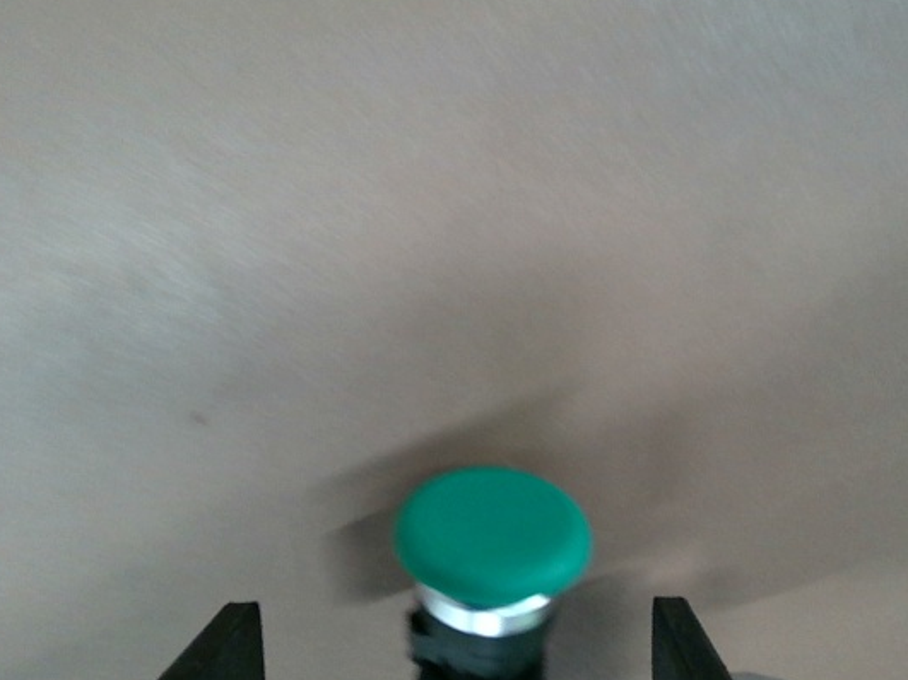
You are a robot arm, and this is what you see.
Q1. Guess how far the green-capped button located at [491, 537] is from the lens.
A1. about 12.6 centimetres

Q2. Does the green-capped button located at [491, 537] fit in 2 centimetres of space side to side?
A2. no

